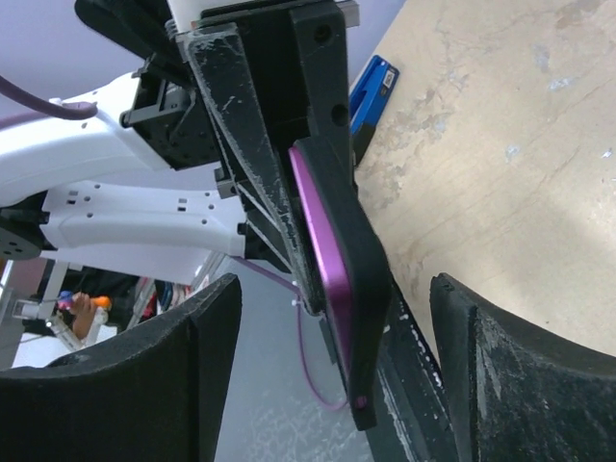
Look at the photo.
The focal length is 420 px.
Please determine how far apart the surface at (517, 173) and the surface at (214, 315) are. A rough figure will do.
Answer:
roughly 34 cm
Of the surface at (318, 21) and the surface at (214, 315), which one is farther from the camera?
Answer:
the surface at (318, 21)
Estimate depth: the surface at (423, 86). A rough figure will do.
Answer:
roughly 51 cm
